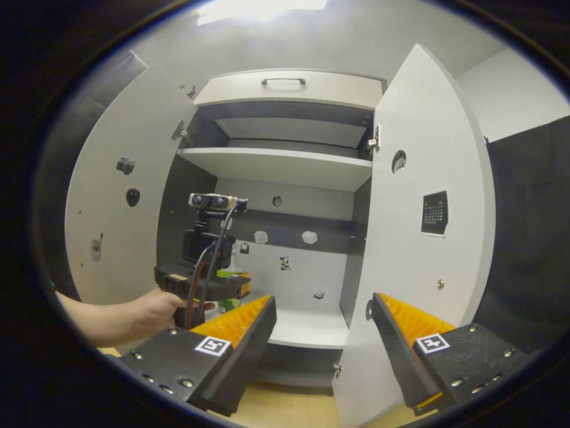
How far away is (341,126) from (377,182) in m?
0.28

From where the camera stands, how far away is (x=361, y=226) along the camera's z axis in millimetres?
439

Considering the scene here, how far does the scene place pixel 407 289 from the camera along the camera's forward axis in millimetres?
155

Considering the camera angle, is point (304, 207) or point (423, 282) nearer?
point (423, 282)

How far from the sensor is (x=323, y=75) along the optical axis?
389 millimetres

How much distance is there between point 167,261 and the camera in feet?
1.41

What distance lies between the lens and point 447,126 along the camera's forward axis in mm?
107

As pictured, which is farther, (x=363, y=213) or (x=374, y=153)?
(x=363, y=213)

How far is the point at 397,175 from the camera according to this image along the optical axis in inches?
8.81

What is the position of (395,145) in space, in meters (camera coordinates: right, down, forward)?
(0.161, -0.121, 0.236)

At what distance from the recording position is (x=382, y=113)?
0.30m

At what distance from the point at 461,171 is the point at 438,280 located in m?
0.10

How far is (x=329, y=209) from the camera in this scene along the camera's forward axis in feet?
2.06

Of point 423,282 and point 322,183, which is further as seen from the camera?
point 322,183

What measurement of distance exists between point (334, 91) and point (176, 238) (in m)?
0.60

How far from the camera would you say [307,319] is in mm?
488

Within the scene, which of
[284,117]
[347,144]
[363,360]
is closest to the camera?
[363,360]

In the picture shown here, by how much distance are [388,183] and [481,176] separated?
189 mm

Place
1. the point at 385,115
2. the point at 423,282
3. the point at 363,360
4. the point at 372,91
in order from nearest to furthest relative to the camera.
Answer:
the point at 423,282
the point at 363,360
the point at 385,115
the point at 372,91

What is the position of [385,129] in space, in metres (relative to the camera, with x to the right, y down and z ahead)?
(0.175, -0.180, 0.280)

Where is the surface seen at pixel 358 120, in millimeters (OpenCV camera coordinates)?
(180, -284, 419)

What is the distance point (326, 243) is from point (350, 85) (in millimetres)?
561

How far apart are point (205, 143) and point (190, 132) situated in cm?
10.1
